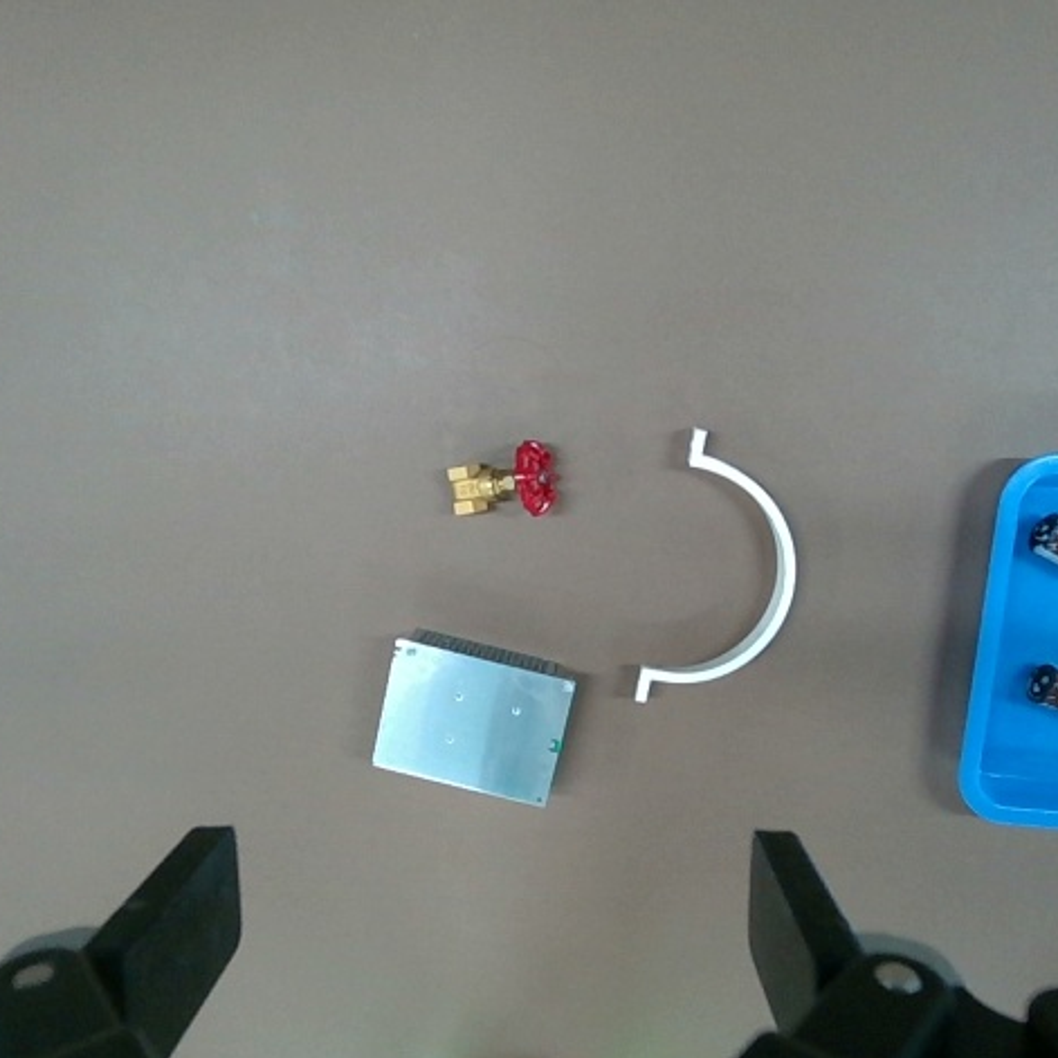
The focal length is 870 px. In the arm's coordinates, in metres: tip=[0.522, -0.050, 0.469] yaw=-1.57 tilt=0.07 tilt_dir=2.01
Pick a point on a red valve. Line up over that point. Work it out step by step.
Red valve: pixel (533, 459)
Spot straight below the gripper: (575, 558)
Offset right in the image ≈ -0.025 m
Offset up in the image ≈ 0.073 m
Image right, in the arm's axes = (cos(yaw), sin(yaw)) = (cos(-1.57), sin(-1.57)) = (0.001, -1.000)
Image up, in the arm's axes = (-sin(yaw), cos(yaw)) = (1.000, 0.001)
Move = offset right × image right + offset up × image up = -0.025 × (0.001, -1.000) + 0.073 × (1.000, 0.001) = (0.073, 0.025) m
Goal = tip + move = (0.522, -0.050) + (0.073, 0.025) = (0.595, -0.025) m
Distance to move = √(0.073² + 0.025²) = 0.077 m
Lined up to begin with (within 0.02 m)? 0.077 ≥ 0.02, so no
